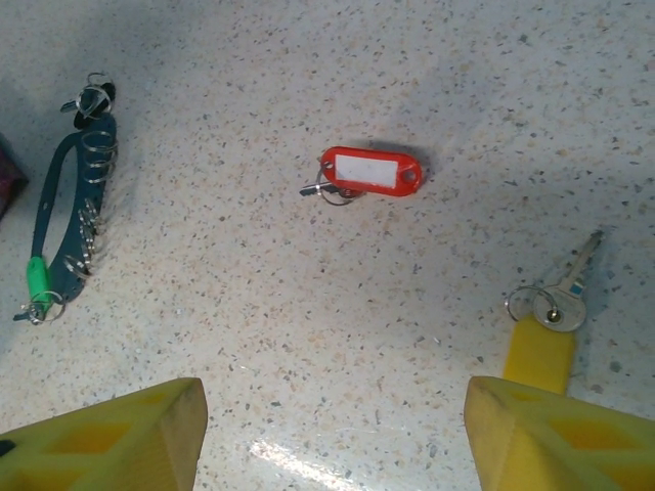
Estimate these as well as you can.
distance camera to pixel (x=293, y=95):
23.4 centimeters
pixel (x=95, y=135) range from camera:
31.5 centimeters
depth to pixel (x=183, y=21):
29.2 centimeters
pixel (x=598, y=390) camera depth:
14.6 centimeters
